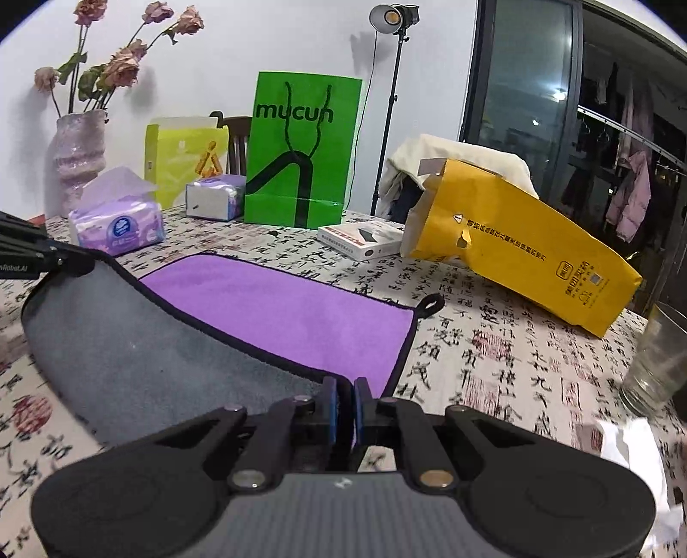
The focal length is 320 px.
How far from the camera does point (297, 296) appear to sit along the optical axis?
0.311 meters

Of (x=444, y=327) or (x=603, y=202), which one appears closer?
(x=444, y=327)

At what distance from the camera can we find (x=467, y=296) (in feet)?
1.252

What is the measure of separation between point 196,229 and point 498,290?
1.547 feet

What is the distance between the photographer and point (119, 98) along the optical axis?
523mm

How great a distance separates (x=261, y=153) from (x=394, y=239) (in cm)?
25.6

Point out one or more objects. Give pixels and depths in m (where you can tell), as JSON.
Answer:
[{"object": "vase", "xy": [79, 158]}, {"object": "green bag", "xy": [302, 150], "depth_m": 0.460}]

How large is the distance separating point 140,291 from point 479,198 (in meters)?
0.313

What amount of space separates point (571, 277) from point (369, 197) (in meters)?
1.553

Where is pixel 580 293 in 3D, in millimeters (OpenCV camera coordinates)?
(291, -19, 317)

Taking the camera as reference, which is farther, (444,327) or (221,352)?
(444,327)

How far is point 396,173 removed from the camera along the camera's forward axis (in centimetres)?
123.4

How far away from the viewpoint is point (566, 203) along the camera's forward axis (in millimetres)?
2368

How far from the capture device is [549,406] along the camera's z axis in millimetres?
219

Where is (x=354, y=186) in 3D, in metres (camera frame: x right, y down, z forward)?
(0.046, -0.694, 1.724)

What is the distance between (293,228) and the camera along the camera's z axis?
1.697ft

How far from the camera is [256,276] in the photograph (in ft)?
1.109

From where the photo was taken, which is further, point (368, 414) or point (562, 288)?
point (562, 288)
